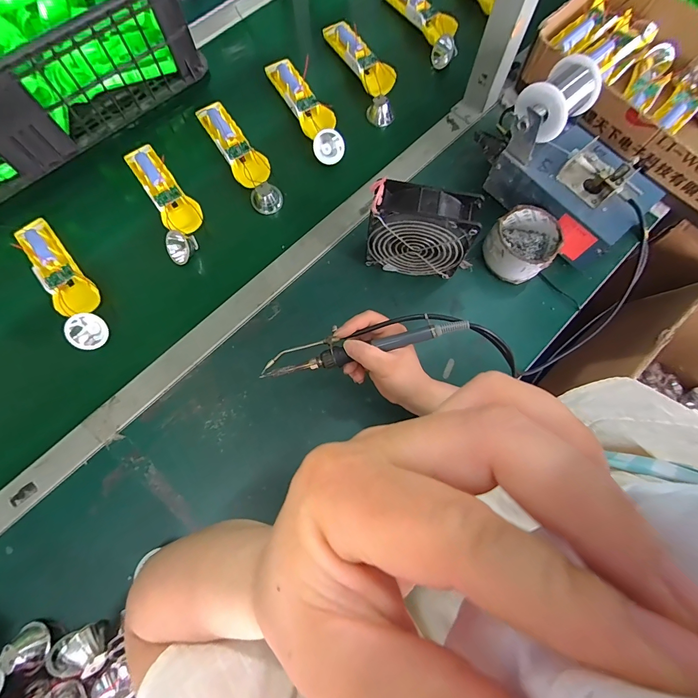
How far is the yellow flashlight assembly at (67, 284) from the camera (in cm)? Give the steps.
Opposite edges: (31, 222), (101, 347)
Real size across the line of sight ~ 18.9 cm
Apparent size = sqrt((101 - 31)**2 + (347 - 222)**2) = 143 px
Focal length ~ 360 px
Depth = focal length * real size / apparent size = 360 * 18.9 / 143 = 47.6 cm
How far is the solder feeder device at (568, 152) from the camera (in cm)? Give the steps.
Opposite edges: (518, 93), (613, 245)
Real size across the line of sight ~ 23.4 cm
Apparent size = sqrt((613 - 518)**2 + (245 - 93)**2) = 179 px
Depth = focal length * real size / apparent size = 360 * 23.4 / 179 = 47.1 cm
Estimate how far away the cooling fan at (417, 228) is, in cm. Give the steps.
Opposite edges: (370, 212), (480, 231)
Real size across the line of sight ~ 13.8 cm
Apparent size = sqrt((480 - 370)**2 + (231 - 212)**2) = 112 px
Depth = focal length * real size / apparent size = 360 * 13.8 / 112 = 44.4 cm
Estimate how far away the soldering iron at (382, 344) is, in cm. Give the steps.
Opposite edges: (268, 363), (469, 328)
Real size across the line of sight ~ 21.0 cm
Apparent size = sqrt((469 - 268)**2 + (363 - 328)**2) = 204 px
Depth = focal length * real size / apparent size = 360 * 21.0 / 204 = 37.1 cm
